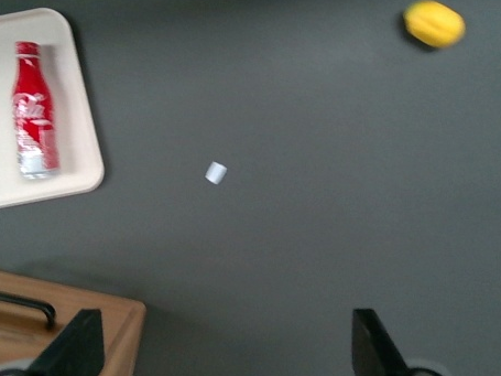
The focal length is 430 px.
- Suppose the yellow lemon is pushed on its right side, camera view. Does it slide toward the coke bottle at (34, 110)?
= yes
- The arm sets a ruler down so it separates the yellow lemon from the coke bottle at (34, 110). Which side of the ruler is the yellow lemon on in the image, left or right?
= right
- A curtain is raised over the photo from its bottom edge. Which of the yellow lemon or the coke bottle at (34, 110) gets covered first?
= the coke bottle
